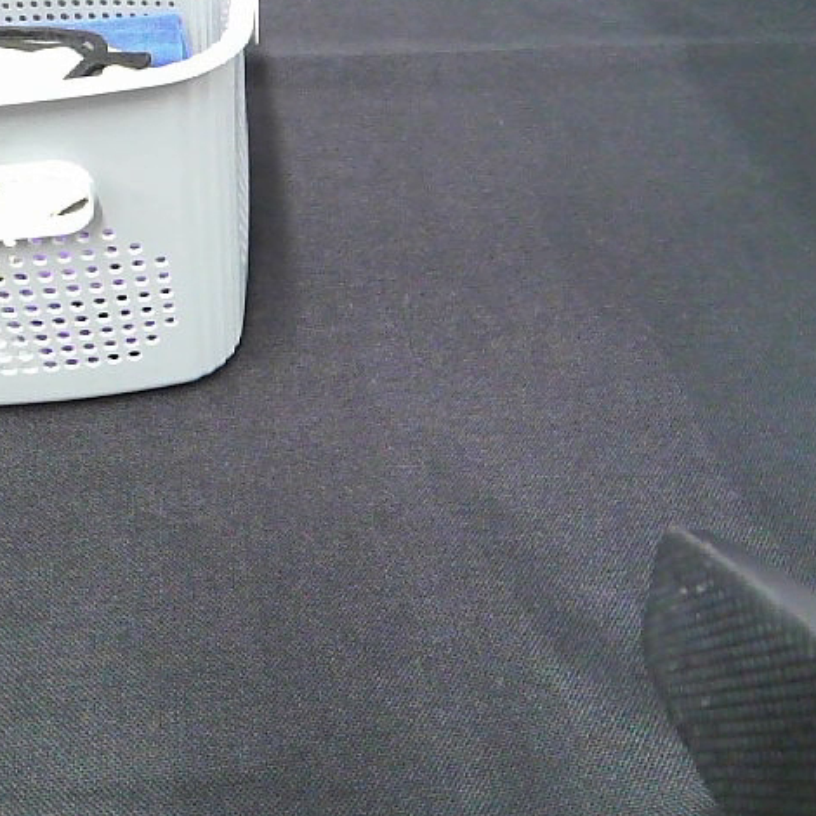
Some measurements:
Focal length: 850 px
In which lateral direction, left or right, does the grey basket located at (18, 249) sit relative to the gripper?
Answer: Left.
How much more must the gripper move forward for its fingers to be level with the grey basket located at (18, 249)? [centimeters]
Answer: 25.5 cm.
